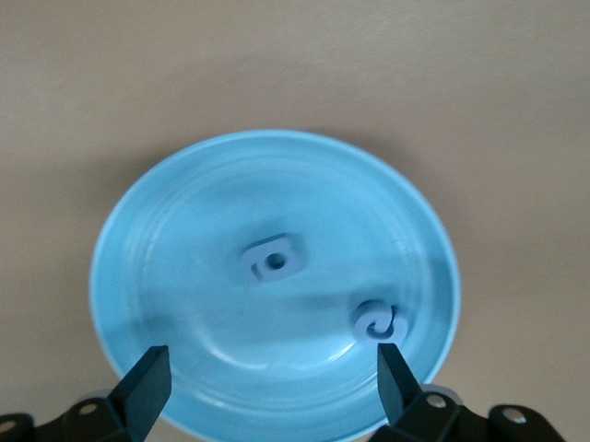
> What's the depth of the round blue plate at (x=185, y=212) in this frame?
19.6 cm.
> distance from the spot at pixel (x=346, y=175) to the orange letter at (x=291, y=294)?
Not found.
> please estimate depth for the spot at pixel (x=182, y=188)
18.7 cm.
> Depth of the spot at pixel (x=359, y=305) from the viewer?
21.2 cm.
